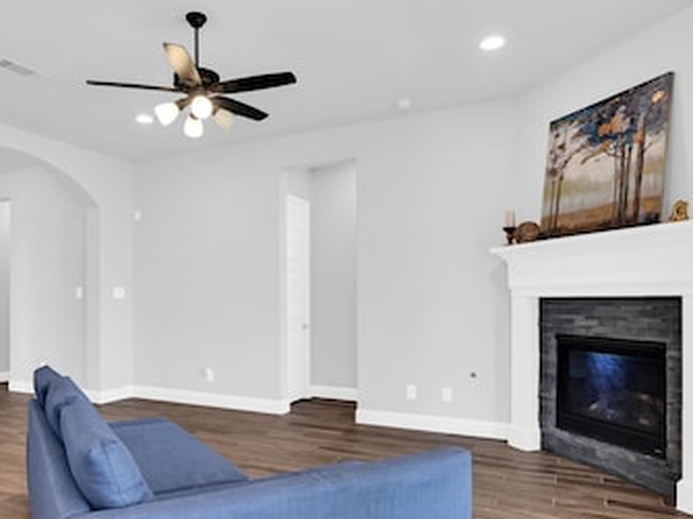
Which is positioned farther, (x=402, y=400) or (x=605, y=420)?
(x=402, y=400)

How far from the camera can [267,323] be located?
5786 mm

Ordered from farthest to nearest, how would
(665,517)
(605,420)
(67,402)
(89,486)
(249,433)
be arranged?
(249,433) → (605,420) → (665,517) → (67,402) → (89,486)

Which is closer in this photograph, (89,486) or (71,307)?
(89,486)

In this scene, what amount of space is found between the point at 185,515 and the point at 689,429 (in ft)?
9.99

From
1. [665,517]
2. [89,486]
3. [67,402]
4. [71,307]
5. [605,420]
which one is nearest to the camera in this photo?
[89,486]

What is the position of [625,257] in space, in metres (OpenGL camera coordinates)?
(1.75, -0.01, -3.73)

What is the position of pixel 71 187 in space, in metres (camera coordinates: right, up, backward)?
(-3.13, 0.81, -5.99)

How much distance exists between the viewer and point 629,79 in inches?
155

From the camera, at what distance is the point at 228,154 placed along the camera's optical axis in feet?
20.1

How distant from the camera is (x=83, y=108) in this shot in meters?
4.76

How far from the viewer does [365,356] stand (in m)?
5.34

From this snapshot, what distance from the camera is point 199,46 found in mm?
3741

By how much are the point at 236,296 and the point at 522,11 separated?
382 centimetres

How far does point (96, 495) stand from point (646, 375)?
11.6 ft

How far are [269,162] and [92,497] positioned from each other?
478 centimetres

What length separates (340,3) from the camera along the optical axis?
3313 mm

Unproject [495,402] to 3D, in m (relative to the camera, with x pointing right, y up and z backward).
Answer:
(1.25, -1.24, -4.79)

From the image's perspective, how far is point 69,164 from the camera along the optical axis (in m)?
5.78

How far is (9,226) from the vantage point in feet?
24.9

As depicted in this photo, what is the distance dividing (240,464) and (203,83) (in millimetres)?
2595

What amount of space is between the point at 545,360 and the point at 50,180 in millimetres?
6123

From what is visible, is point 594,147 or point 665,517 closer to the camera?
point 665,517
